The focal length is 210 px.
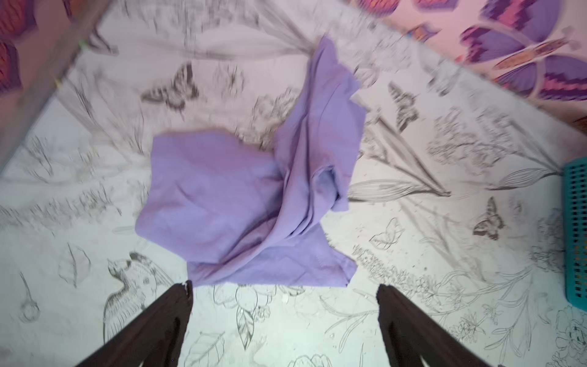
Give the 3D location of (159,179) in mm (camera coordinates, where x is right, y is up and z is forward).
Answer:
(-168, 0, 278)

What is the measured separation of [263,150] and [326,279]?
20.8 cm

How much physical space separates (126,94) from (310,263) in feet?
1.18

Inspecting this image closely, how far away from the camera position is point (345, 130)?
33.6 cm

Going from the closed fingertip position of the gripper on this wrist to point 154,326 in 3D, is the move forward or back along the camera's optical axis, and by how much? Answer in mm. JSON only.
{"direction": "back", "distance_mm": 27}

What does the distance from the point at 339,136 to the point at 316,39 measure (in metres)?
0.20

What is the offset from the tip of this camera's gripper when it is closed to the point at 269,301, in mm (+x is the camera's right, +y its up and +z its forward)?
(-21, -113, 199)

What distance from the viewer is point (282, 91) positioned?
358 millimetres

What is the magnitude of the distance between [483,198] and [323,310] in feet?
1.23

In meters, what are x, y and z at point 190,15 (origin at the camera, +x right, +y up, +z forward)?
(-0.157, 0.259, 0.346)

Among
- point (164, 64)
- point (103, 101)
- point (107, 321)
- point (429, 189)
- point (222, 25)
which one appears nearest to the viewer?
point (107, 321)

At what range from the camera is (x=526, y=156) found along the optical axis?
44.4 centimetres

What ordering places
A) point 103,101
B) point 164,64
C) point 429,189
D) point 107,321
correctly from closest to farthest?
point 107,321 < point 103,101 < point 164,64 < point 429,189

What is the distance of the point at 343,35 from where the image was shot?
1.327 feet

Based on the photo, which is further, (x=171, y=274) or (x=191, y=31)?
(x=191, y=31)

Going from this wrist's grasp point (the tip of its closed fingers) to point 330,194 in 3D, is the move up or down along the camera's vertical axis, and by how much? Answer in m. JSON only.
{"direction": "up", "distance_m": 0.030}

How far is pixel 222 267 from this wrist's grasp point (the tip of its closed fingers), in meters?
0.18

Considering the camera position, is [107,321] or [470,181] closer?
[107,321]

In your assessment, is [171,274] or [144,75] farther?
[144,75]

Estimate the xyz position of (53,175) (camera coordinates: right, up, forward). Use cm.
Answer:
(-30.0, 0.5, 26.8)

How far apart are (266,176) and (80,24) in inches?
15.05

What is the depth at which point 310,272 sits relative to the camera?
1.002ft

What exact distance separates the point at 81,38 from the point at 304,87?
1.171 ft

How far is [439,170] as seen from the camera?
0.39 metres

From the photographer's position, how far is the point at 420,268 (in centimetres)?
34.9

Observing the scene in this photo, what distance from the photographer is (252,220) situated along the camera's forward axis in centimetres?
27.5

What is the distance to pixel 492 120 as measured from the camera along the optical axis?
17.45 inches
